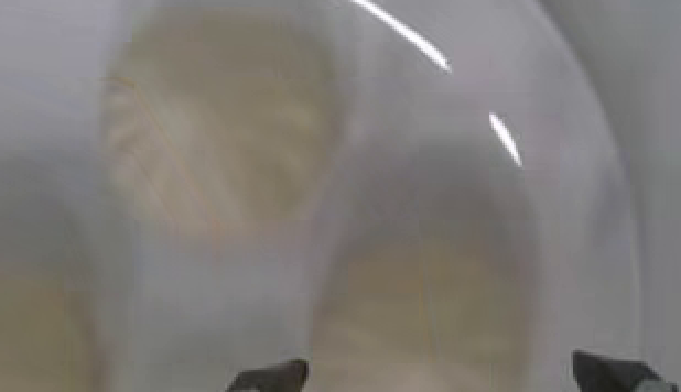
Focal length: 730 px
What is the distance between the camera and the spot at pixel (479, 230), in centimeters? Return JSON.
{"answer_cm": 26.8}
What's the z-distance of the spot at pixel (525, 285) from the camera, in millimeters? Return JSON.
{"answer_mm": 265}
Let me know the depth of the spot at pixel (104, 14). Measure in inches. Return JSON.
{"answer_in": 10.8}
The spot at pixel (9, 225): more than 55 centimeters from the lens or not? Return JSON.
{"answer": false}
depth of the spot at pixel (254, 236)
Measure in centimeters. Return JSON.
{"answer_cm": 27.4}
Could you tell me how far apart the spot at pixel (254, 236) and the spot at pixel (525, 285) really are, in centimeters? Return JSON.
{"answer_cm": 10.2}
